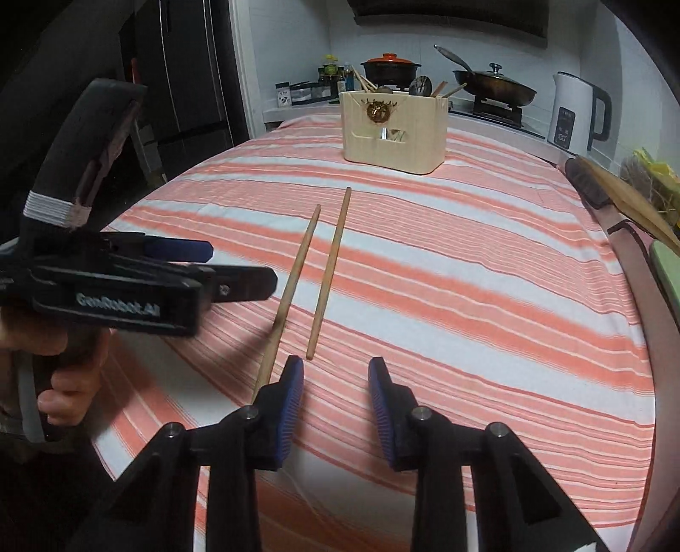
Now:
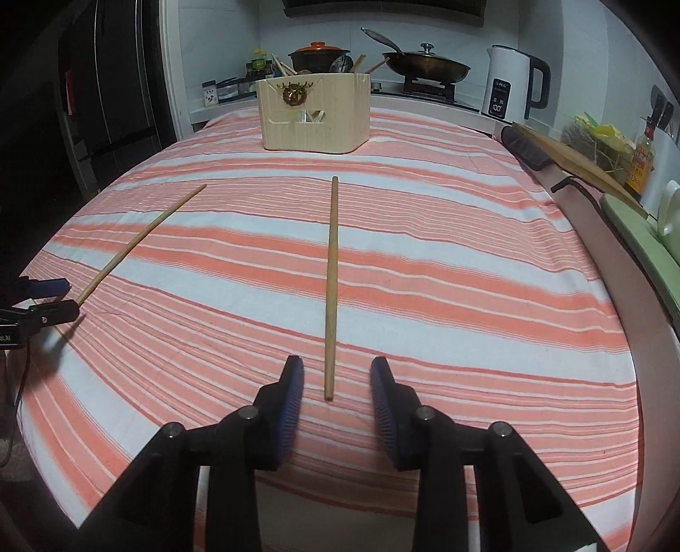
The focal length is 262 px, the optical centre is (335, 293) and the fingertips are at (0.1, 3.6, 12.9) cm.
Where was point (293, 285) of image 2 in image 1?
[380, 300]
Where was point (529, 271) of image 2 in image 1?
[579, 310]
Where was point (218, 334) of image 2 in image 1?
[311, 334]
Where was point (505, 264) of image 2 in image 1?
[559, 301]
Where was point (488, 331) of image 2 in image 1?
[539, 360]
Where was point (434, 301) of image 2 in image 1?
[498, 328]
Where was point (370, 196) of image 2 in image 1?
[447, 222]
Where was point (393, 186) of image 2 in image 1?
[468, 214]
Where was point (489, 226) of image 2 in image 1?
[549, 263]
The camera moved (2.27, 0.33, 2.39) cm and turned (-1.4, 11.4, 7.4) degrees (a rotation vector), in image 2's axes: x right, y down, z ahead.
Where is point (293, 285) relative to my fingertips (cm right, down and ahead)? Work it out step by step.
In image 1: (380, 300)
Lens distortion: small
With the camera's turn undone = (380, 300) rotated by (1.4, -11.4, -7.4) degrees = (328, 291)
Parallax in x = 328 - 293 = 35 px
Pixels from centre = 328 - 335 = -7 px
Depth = (focal length * move right - pixels from centre * move ahead) / parallax = (262 * 2.27 - (-7) * 2.39) / 35 = (594.74 - (-16.73)) / 35 = 611.47 / 35 = 17.5 cm
Right of the camera = (x - centre x) * depth / focal length = (293 - 335) * 17.5 / 262 = -2.8 cm
Down from the camera = (y - centre y) * depth / focal length = (285 - 293) * 17.5 / 262 = -0.5 cm
From the fingertips = (right, down, depth) - fingertips = (-2.8, -0.5, 17.5) - (0.1, 3.6, 12.9) = (-2.9, -4.1, 4.6) cm
Between the fingers? no
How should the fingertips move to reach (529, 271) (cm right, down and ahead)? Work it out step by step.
In image 1: (579, 310)
Lens distortion: too large to triangulate
Estimated depth ~ 17.1 cm
Right of the camera ~ 15.9 cm
Down from the camera ~ -1.8 cm
From the fingertips = (right, down, depth) - fingertips = (15.9, -1.8, 17.1) - (0.1, 3.6, 12.9) = (15.8, -5.4, 4.2) cm
Between the fingers? no
